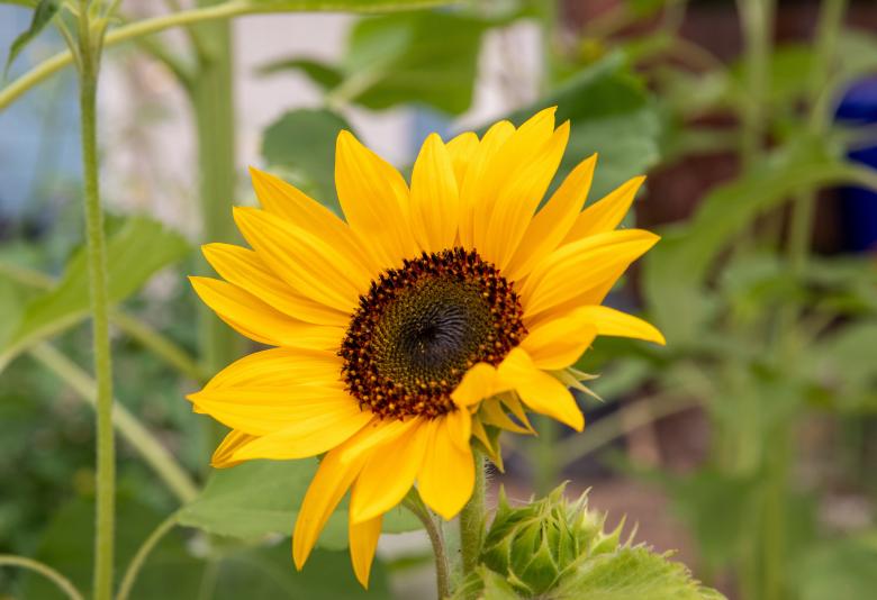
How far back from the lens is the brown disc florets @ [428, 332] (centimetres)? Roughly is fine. 43
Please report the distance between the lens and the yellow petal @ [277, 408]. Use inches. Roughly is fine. 15
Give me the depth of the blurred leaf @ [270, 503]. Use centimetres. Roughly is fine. 47
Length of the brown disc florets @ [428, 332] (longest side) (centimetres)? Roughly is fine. 6
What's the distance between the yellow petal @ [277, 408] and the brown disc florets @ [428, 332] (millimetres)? 60
